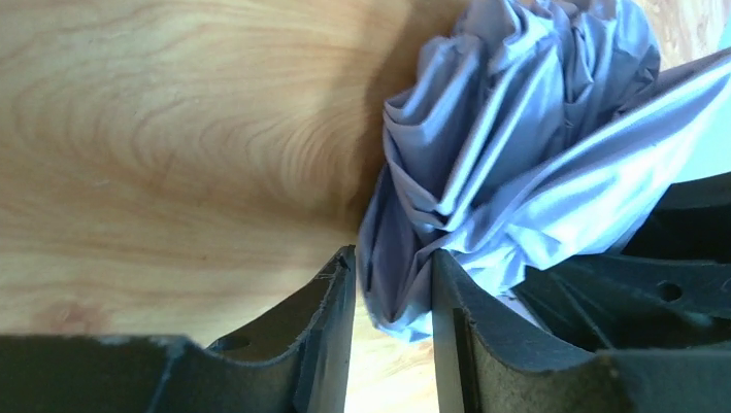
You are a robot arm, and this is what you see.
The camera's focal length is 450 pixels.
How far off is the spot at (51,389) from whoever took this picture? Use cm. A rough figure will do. Around 3 centimeters.
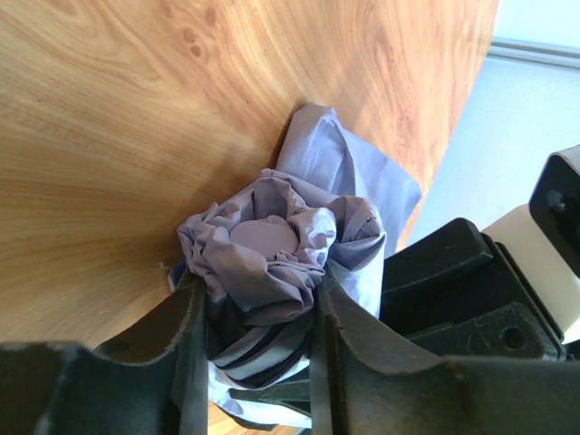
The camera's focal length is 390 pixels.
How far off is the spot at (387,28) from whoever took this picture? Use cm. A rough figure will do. Around 25 centimeters.
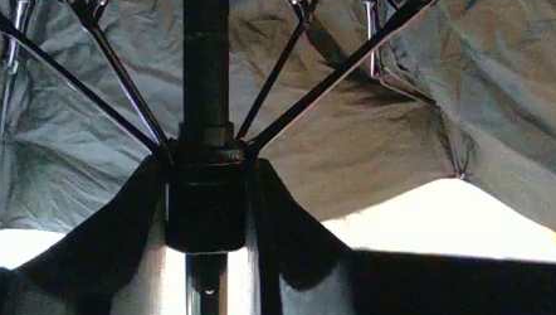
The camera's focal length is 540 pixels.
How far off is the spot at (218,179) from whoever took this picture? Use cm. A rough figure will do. Around 13 centimeters.
